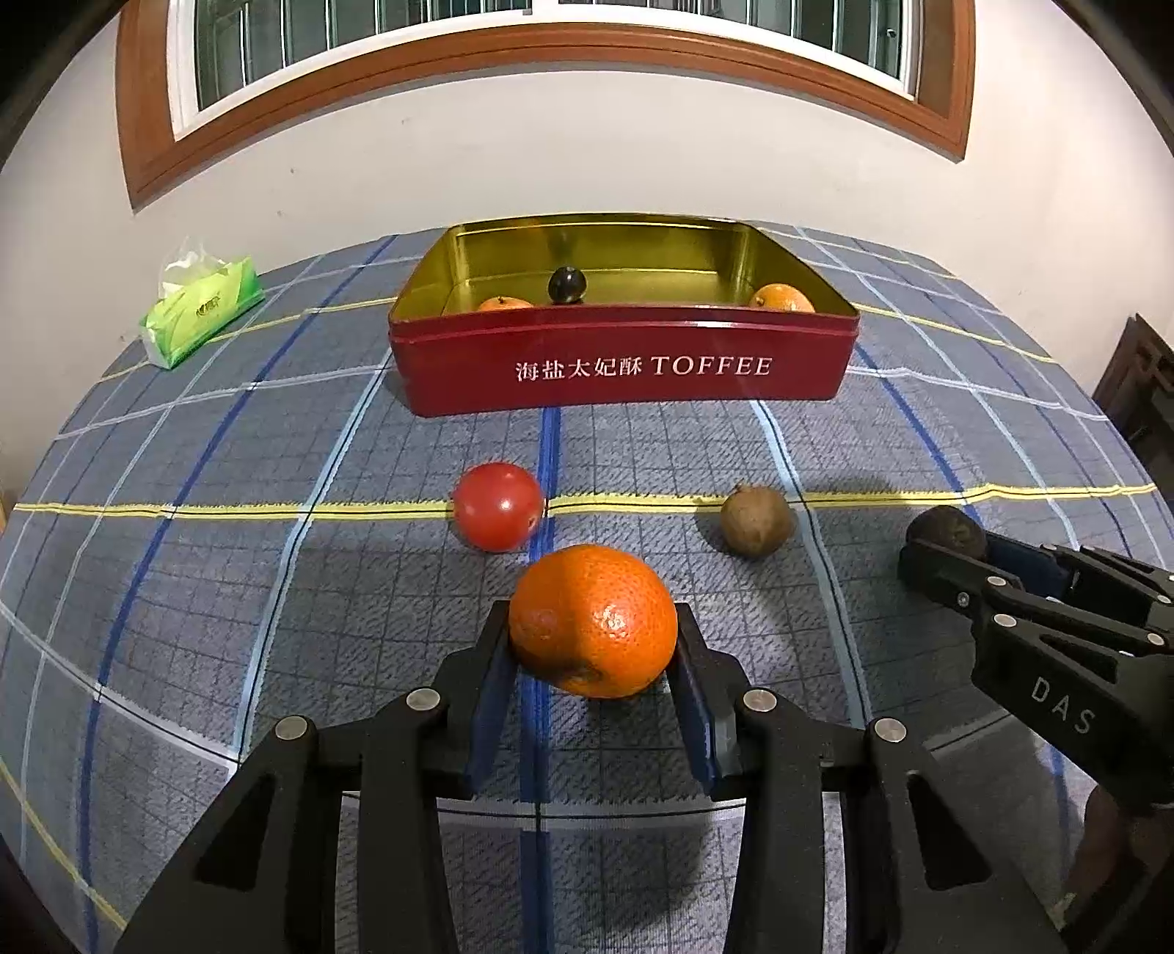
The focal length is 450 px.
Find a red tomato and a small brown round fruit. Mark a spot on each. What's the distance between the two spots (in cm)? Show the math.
Red tomato: pixel (498, 508), depth: about 14.4 cm
Small brown round fruit: pixel (756, 520), depth: about 14.6 cm
Difference across the image: about 8.6 cm
Depth difference = 14.6 - 14.4 = 0.2 cm
Distance = sqrt(difference across the image^2 + depth difference^2) = sqrt(8.6^2 + 0.2^2) = 8.6 cm
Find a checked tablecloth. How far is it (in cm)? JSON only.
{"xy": [219, 588], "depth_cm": 14.2}
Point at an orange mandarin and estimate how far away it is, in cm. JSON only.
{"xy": [594, 619], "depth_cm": 9.1}
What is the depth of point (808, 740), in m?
0.063
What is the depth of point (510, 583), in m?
0.151
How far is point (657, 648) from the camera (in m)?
0.094
